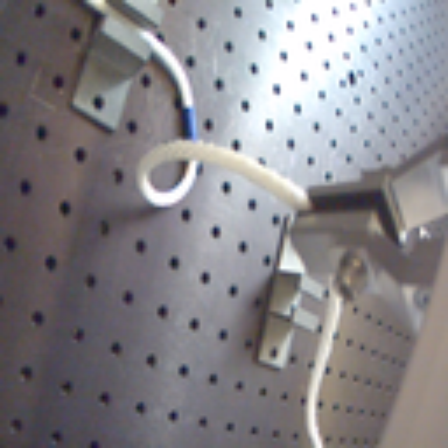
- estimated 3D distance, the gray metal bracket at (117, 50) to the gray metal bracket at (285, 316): 6.9 inches
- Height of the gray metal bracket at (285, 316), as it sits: 1.1 inches
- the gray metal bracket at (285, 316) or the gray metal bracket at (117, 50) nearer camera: The gray metal bracket at (117, 50)
